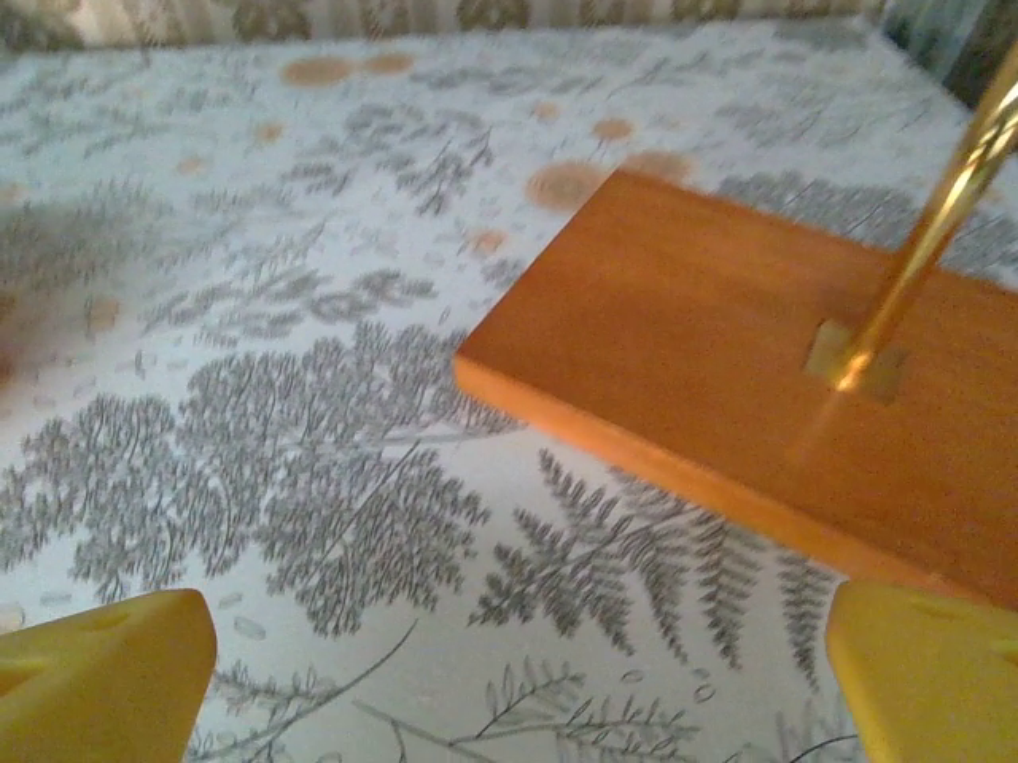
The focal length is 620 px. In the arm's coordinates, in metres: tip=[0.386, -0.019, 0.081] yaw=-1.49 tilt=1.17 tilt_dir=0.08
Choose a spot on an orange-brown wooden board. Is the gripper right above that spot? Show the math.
Orange-brown wooden board: pixel (748, 366)
Going straight down, the gripper lands at: (523, 725)
Gap right in the image ≈ 0.071 m
Gap up in the image ≈ 0.091 m
Image right, in the arm's axes = (cos(yaw), sin(yaw)) = (cos(-1.49), sin(-1.49)) = (0.081, -0.997)
Image up, in the arm's axes = (-sin(yaw), cos(yaw)) = (0.997, 0.081)
Move = gap right × image right + gap up × image up = 0.071 × (0.081, -0.997) + 0.091 × (0.997, 0.081) = (0.096, -0.063) m
Goal = tip + move = (0.386, -0.019) + (0.096, -0.063) = (0.482, -0.082) m
Length of the move = √(0.096² + (-0.063)²) = 0.115 m
Lined up (within 0.02 m)? 0.115 ≥ 0.02, so no
